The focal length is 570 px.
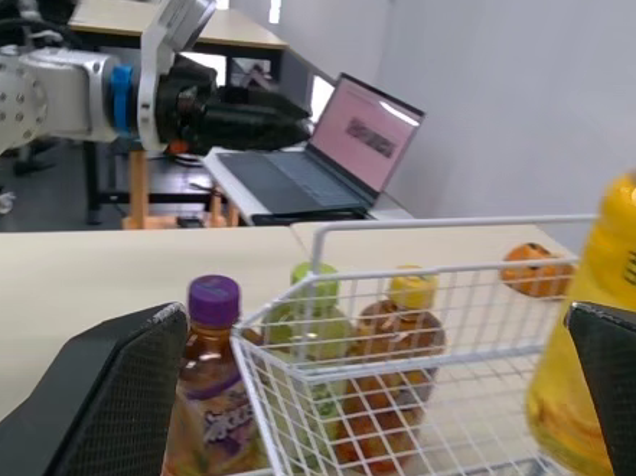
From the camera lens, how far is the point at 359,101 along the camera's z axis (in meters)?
1.29

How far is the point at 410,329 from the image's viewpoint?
359 millimetres

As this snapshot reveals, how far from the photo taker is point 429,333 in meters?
0.36

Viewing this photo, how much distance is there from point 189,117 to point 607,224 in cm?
27.7

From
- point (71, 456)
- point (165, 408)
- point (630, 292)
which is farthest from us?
point (630, 292)

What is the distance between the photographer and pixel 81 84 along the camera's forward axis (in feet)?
1.26

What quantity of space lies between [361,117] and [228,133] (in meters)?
0.92

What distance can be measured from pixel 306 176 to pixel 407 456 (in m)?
0.90

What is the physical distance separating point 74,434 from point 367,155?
3.871ft

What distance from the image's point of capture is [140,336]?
0.262 feet

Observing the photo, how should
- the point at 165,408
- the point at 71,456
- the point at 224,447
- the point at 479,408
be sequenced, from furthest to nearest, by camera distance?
the point at 479,408
the point at 224,447
the point at 165,408
the point at 71,456

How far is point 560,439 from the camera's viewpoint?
0.22 metres

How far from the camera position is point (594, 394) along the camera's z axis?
9.4cm

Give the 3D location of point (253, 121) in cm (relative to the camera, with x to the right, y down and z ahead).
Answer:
(-4.3, -7.7, 38.3)

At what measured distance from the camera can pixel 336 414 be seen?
1.126ft

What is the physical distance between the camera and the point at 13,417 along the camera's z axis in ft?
0.21

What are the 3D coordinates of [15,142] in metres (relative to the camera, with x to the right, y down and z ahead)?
(-0.197, -0.062, 0.375)

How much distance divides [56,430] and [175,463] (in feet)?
1.03

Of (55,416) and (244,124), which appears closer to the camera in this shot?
(55,416)

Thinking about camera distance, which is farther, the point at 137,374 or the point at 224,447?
the point at 224,447

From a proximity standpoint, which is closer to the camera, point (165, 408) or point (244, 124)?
point (165, 408)

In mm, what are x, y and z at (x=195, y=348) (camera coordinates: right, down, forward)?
(-68, 62, 315)

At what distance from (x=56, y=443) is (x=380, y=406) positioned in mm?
315
